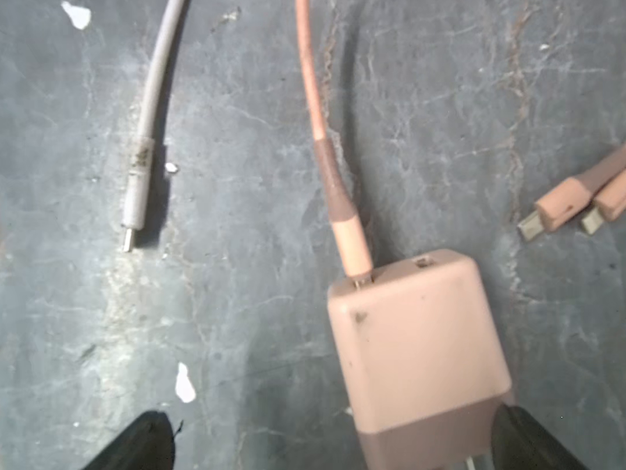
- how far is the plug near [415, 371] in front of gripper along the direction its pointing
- Approximately 0.4 inches
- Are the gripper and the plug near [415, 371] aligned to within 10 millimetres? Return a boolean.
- False
